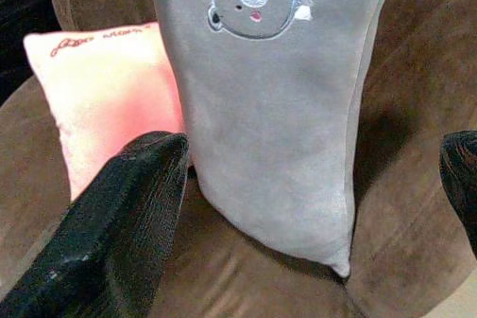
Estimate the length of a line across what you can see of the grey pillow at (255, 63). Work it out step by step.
True size ~ 19.1 cm
Opposite edges: (167, 49), (363, 80)
Apparent size = sqrt((363 - 167)**2 + (80 - 49)**2) = 198 px
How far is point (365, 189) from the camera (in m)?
0.45
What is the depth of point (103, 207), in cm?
6.5
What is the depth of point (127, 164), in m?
0.08
